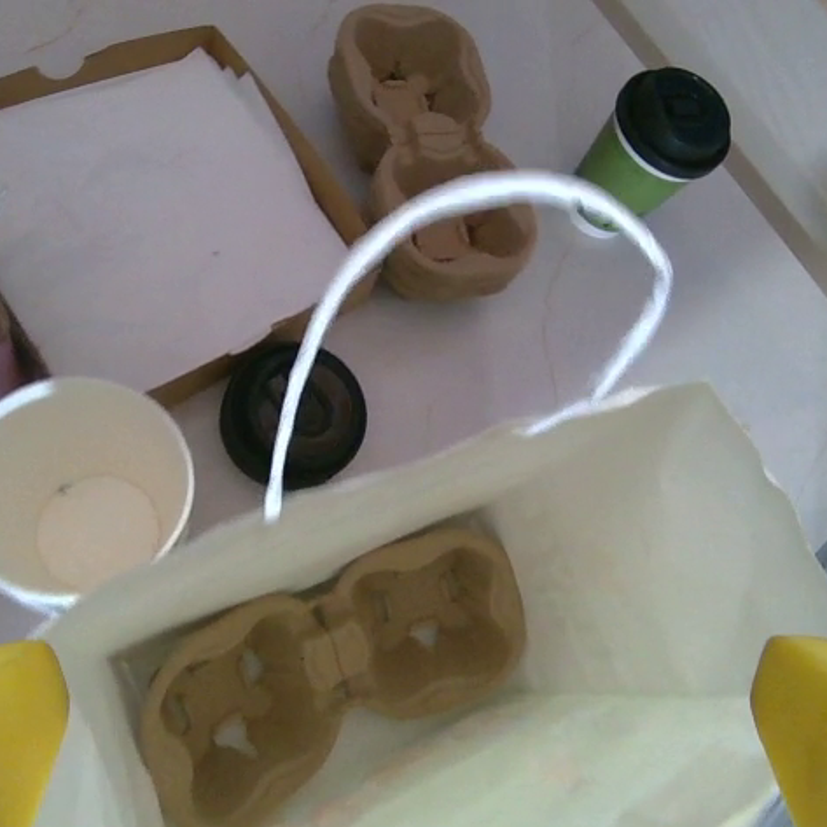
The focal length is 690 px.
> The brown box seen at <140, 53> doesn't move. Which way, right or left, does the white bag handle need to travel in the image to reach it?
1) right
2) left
2
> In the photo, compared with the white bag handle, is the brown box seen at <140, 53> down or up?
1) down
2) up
2
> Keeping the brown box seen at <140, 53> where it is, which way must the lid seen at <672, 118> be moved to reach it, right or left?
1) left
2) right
1
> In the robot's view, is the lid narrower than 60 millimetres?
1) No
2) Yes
1
